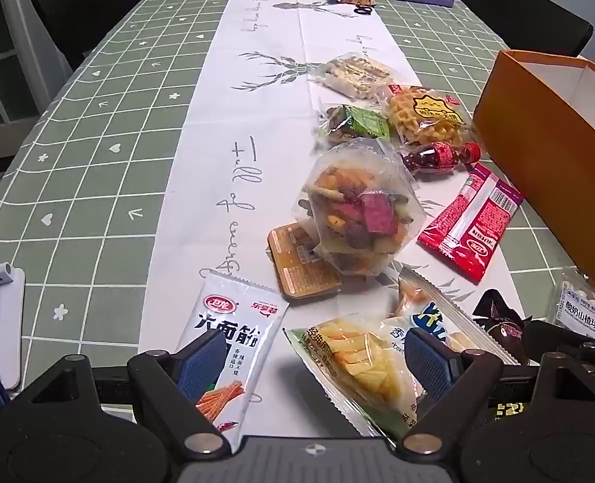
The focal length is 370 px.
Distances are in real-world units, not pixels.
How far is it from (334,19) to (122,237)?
536mm

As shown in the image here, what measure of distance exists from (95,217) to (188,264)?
110 millimetres

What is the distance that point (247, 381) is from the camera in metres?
0.220

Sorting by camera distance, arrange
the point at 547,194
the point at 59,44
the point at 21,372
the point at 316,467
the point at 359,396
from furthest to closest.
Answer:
the point at 59,44
the point at 547,194
the point at 21,372
the point at 359,396
the point at 316,467

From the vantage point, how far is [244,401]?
0.212 meters

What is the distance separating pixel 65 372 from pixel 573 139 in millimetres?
376

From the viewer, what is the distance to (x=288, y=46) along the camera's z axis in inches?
19.75

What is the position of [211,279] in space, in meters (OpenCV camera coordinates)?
(-0.064, 0.028, 0.270)

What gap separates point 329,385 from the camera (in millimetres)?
194

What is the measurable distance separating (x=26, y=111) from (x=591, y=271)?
1901 mm

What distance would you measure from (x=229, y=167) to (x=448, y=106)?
0.250 meters

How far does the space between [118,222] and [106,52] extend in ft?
1.320

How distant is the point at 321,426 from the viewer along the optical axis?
211mm

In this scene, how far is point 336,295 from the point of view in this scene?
0.267 metres

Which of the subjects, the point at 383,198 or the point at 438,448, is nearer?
the point at 438,448

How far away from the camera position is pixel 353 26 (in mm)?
568

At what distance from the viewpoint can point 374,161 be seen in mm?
237

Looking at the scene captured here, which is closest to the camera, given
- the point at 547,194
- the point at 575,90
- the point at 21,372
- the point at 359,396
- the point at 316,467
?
the point at 316,467

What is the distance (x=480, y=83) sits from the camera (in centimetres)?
47.9

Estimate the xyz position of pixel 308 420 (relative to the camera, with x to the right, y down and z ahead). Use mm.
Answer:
(6, 111, 213)

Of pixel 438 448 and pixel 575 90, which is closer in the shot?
pixel 438 448

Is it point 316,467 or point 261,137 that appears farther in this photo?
point 261,137

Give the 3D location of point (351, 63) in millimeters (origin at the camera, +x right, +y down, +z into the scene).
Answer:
(67, -227, 433)
